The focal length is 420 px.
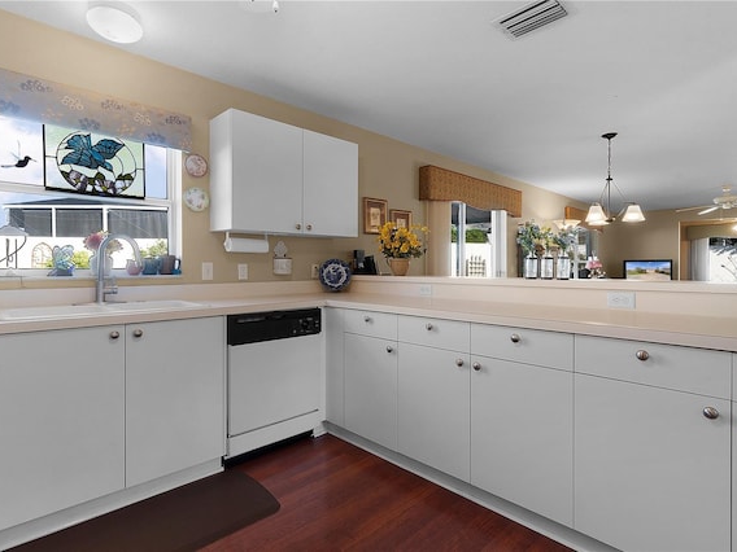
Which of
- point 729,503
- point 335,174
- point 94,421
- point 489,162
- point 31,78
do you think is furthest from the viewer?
point 489,162

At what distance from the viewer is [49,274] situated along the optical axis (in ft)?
7.41

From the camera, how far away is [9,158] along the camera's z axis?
217cm

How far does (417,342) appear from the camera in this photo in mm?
2145

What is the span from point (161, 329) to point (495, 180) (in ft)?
15.3

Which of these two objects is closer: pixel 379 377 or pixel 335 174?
pixel 379 377

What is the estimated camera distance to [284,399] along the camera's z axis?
2482 millimetres

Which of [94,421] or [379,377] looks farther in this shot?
[379,377]

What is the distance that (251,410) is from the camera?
234 cm

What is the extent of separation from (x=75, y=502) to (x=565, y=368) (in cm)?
206

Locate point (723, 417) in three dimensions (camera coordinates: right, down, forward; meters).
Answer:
(1.08, 0.43, 1.25)

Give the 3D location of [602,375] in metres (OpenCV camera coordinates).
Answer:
(0.84, 0.36, 1.50)

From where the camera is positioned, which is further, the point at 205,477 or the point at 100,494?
the point at 205,477

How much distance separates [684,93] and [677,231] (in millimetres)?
7442

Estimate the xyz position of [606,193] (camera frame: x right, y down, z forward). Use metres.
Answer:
(4.14, -1.43, 7.24)

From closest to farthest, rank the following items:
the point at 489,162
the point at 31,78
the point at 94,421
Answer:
1. the point at 94,421
2. the point at 31,78
3. the point at 489,162

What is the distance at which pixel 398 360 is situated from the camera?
2237 mm

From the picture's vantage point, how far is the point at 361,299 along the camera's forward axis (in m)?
2.67

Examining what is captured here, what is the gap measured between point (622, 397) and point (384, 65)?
221 centimetres

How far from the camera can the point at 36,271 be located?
7.34ft

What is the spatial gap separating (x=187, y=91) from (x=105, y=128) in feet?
1.88

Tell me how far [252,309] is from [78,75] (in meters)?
1.55

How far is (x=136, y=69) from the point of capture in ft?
8.17
